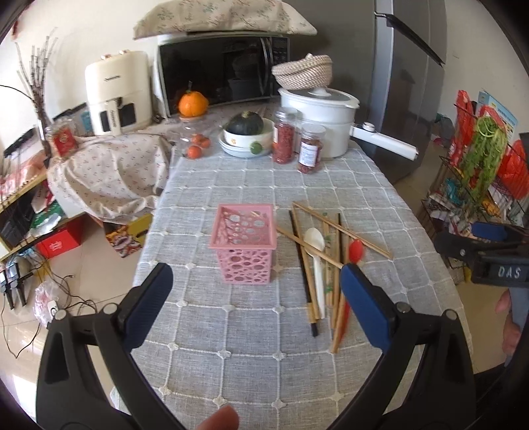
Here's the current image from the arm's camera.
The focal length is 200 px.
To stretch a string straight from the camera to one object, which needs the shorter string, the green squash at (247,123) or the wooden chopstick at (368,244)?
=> the wooden chopstick
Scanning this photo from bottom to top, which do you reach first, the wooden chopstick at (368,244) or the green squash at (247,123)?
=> the wooden chopstick
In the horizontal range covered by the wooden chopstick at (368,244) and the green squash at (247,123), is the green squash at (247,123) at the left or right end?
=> left
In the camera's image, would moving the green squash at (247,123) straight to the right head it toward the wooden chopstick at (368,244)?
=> yes
